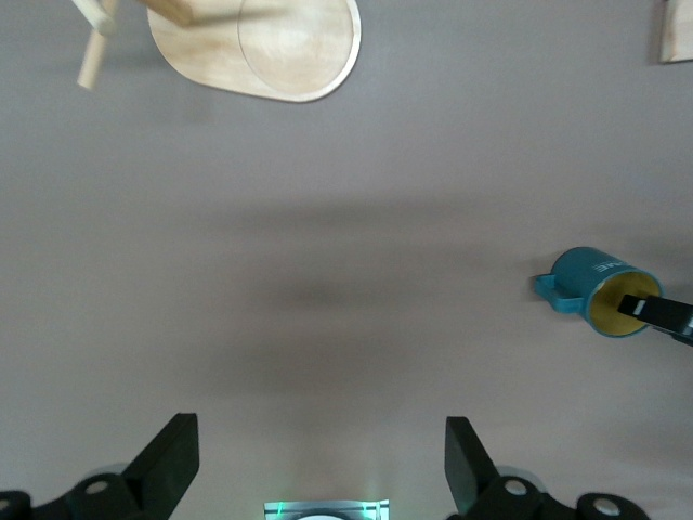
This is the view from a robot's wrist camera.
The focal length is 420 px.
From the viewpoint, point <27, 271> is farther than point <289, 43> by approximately 8.1cm.
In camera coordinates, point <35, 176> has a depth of 48.3cm.
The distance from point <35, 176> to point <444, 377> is 56.7cm.
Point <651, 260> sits 52.9cm from the camera.
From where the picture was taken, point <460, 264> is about 52.6cm away.
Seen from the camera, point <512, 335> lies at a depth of 55.8cm.
